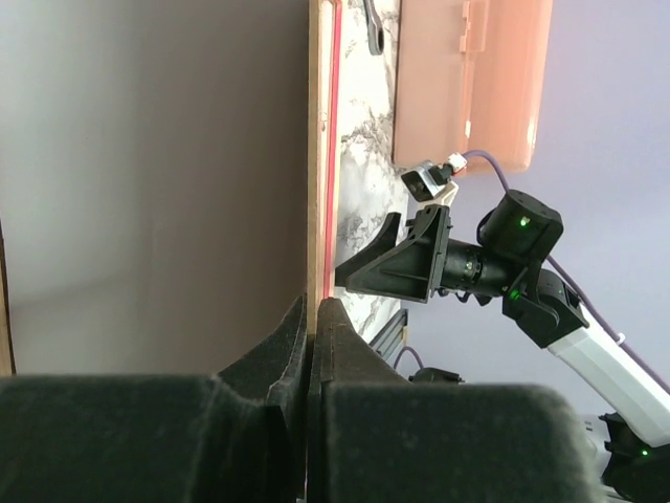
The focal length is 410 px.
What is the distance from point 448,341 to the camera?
901 mm

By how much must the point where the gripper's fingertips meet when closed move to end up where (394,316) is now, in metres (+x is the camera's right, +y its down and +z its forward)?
(0.123, 0.106, 0.699)

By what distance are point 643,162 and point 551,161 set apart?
0.146 m

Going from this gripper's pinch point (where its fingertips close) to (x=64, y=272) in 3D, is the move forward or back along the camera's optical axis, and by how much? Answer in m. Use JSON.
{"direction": "forward", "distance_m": 0.032}

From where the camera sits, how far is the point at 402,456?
3.0cm

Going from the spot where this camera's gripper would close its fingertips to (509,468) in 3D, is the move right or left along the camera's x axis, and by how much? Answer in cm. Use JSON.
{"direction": "right", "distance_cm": 1.9}

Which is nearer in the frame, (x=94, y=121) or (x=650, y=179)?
(x=94, y=121)

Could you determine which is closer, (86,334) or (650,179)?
(86,334)

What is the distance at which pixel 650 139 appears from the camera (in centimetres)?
70.2

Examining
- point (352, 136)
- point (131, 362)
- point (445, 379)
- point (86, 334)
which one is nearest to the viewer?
point (86, 334)

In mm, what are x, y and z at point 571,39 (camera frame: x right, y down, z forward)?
(416, -387, 722)

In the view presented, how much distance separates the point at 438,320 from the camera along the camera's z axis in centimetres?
90.3

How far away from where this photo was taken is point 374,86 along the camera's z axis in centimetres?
56.2

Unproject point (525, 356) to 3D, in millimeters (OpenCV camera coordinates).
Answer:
(388, 208, 845)

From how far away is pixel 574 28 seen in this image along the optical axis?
0.718 m

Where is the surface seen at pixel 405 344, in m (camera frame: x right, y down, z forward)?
(0.156, 0.201, 0.940)

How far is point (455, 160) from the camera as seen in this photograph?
0.455m

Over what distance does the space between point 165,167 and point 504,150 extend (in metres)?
0.526

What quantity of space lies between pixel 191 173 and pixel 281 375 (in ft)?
0.660

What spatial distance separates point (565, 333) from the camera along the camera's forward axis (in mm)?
453

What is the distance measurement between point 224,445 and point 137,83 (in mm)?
218

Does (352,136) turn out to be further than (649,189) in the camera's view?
No

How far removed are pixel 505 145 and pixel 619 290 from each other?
386 mm

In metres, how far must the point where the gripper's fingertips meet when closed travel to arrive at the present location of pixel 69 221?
0.122

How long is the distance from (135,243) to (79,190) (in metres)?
0.041

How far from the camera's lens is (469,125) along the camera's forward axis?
2.031ft

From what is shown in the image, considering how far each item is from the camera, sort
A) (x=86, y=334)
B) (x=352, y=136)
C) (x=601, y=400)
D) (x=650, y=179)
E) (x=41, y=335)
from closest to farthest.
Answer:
(x=41, y=335) < (x=86, y=334) < (x=352, y=136) < (x=650, y=179) < (x=601, y=400)
